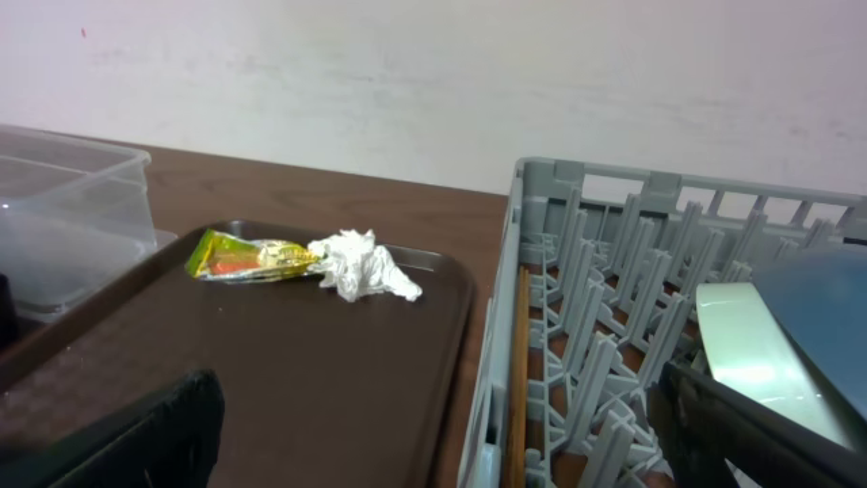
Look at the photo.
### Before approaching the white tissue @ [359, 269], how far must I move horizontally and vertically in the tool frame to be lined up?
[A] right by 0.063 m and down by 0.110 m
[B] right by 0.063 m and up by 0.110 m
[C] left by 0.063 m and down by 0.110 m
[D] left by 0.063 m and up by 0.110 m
C

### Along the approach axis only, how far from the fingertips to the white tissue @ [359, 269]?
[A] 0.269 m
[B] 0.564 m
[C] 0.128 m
A

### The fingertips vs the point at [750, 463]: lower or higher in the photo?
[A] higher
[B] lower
A

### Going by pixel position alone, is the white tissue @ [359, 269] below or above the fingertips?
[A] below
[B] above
B

